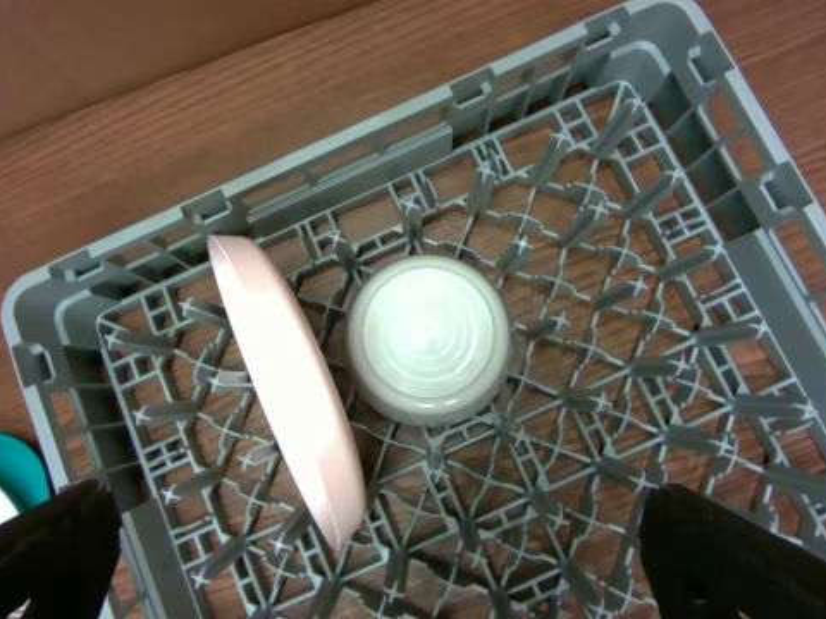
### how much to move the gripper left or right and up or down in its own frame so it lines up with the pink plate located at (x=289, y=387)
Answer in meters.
left 0.038 metres, down 0.058 metres

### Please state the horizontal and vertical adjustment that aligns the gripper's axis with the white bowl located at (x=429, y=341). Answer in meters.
right 0.029 metres, down 0.087 metres

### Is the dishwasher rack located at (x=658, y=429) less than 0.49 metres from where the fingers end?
yes

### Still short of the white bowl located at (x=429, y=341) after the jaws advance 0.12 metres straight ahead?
yes

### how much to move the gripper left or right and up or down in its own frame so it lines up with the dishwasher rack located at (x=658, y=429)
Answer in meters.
right 0.197 metres, down 0.172 metres

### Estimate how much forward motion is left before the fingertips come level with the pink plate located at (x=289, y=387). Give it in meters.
around 0.129 metres

